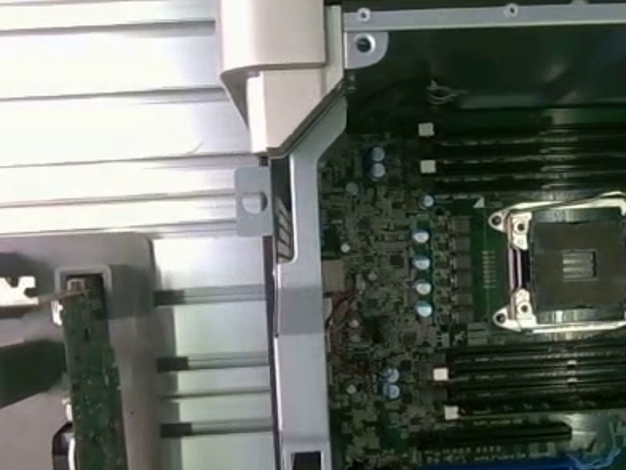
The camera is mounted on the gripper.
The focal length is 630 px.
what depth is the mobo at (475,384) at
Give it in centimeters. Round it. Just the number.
35

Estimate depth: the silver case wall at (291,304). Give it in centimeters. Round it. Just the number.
22

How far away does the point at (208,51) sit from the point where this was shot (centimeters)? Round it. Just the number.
39

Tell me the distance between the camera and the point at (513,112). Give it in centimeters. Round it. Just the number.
36

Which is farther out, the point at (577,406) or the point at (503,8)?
point at (577,406)

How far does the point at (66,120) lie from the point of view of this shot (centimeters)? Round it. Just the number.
39

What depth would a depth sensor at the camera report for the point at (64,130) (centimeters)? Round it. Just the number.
39

